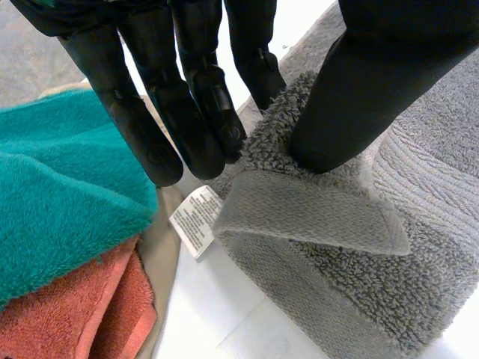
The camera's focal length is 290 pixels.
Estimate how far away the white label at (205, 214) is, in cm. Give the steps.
True size ~ 4.3 cm
Endpoints: (181, 239), (221, 199)
Apparent size = sqrt((221 - 181)**2 + (239 - 199)**2) = 57 px
Distance from the camera = focal length * true size / apparent size = 290 * 4.3 / 57 = 21.9 cm
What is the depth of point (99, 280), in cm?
19.1
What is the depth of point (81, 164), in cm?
23.1
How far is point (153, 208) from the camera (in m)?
0.219
